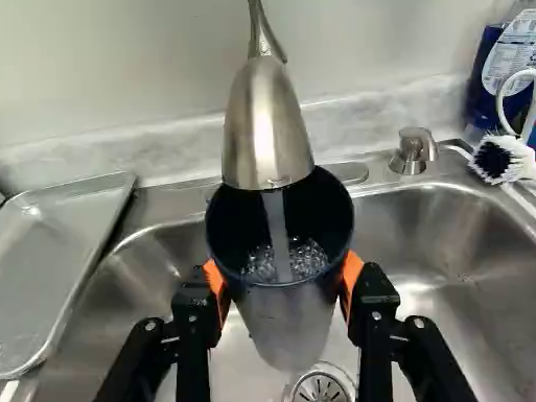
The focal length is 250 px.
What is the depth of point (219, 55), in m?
0.370
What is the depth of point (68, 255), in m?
0.348
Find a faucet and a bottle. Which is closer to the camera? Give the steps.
Faucet: pixel (411, 151), depth ≈ 37.2 cm
Bottle: pixel (525, 28), depth ≈ 30.3 cm
Depths: 30.3 < 37.2
Closer to the camera: bottle
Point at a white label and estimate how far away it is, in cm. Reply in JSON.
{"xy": [517, 51], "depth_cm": 32.1}
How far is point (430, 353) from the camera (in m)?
0.104
